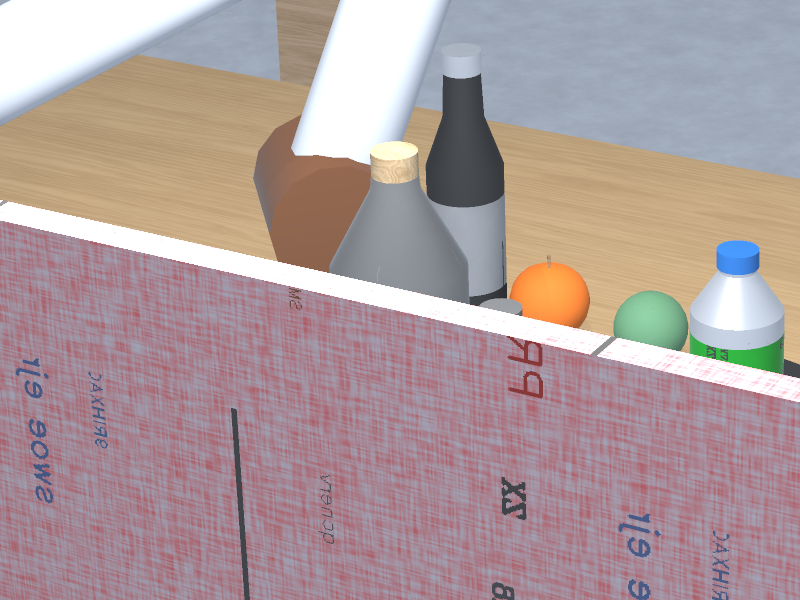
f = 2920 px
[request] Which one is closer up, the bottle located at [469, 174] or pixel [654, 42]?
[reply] The bottle located at [469, 174]
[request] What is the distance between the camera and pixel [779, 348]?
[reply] 6.7 ft
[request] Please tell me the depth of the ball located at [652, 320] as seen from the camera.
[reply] 7.2 ft
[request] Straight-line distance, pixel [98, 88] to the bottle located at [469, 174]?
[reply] 2.2 ft
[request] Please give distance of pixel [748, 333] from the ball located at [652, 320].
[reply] 0.5 ft
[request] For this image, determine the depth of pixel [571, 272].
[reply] 7.4 ft
